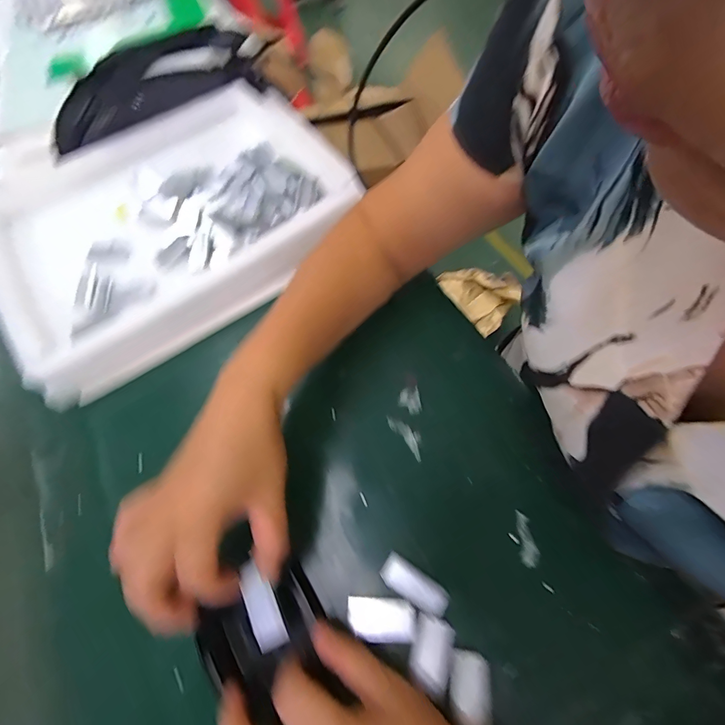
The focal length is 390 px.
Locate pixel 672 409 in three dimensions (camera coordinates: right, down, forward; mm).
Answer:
(143, 22, 181)

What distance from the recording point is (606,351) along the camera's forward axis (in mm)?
200

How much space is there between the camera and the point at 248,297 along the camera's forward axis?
40.6 centimetres

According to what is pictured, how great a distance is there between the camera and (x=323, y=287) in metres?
0.303

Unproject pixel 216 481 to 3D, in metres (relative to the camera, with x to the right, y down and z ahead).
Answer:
(-0.086, 0.070, 0.231)

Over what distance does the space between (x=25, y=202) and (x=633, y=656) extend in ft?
2.351

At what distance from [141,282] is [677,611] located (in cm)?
51.9

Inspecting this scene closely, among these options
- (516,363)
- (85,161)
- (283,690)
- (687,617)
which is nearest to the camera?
(283,690)

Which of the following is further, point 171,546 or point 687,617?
point 687,617

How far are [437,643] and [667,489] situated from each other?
6.62 inches

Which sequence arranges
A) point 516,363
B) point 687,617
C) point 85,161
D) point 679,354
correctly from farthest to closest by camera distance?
point 85,161, point 516,363, point 687,617, point 679,354

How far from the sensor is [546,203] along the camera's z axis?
0.215 meters

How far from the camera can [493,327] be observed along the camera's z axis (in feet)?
3.517

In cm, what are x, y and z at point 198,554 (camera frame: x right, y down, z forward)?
(-9.2, 10.7, 21.8)

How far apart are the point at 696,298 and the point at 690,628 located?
0.227 m

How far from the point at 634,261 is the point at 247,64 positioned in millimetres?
608

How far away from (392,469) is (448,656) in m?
0.126

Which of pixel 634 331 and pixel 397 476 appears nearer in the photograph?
pixel 634 331

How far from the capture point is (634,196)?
16.6cm

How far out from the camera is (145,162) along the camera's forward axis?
19.62 inches

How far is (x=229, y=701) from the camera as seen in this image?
224 mm

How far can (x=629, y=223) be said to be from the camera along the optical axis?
170 millimetres

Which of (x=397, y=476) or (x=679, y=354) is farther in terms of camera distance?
(x=397, y=476)
